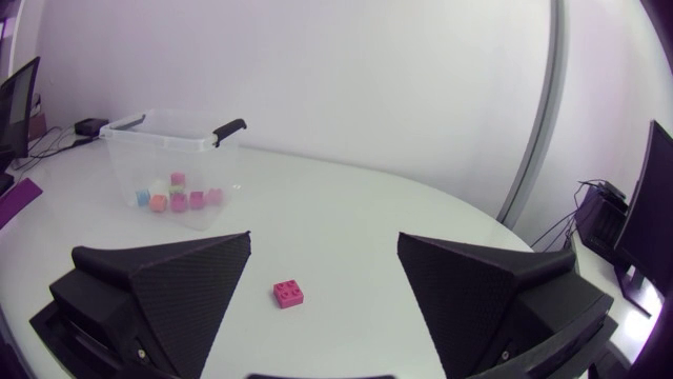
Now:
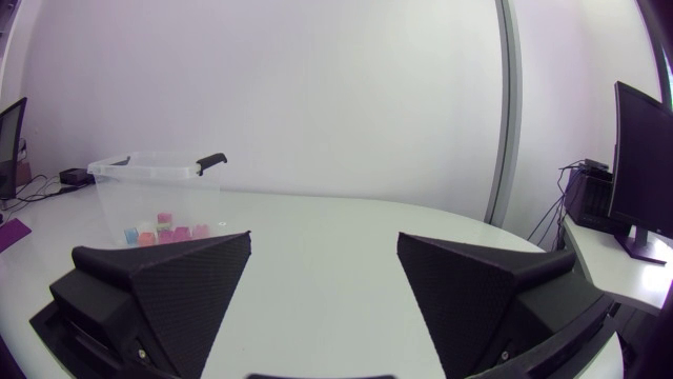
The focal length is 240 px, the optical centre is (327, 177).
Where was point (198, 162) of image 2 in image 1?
[214, 132]
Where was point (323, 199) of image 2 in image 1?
[341, 169]
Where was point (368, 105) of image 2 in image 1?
[401, 81]
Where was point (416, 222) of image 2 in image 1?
[430, 211]
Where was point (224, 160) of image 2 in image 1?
[244, 126]
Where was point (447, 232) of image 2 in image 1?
[458, 227]
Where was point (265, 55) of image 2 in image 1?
[298, 14]
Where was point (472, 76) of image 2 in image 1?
[512, 70]
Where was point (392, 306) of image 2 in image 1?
[390, 302]
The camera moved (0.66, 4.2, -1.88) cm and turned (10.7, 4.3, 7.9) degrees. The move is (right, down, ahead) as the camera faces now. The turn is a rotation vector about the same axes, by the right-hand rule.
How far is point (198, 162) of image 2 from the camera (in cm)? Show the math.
Match in image 1: (214, 132)
Lens distortion: too large to triangulate
Depth ≈ 34.7 cm
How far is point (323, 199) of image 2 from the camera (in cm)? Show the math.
Match in image 1: (341, 169)
Lens distortion: small
With the camera's turn undone = (341, 169) rotated by (-10.7, -4.3, -7.9) degrees = (325, 213)
Disparity in y = 213 - 199 = 14 px
Pixels from centre = 213 - 177 = 36 px
Depth = (focal length · move down - pixels from centre · move ahead) / disparity = (240 · 4.2 - 36 · (-1.88)) / 14 = (1008 - (-67.68)) / 14 = 1075.68 / 14 = 76.8 cm
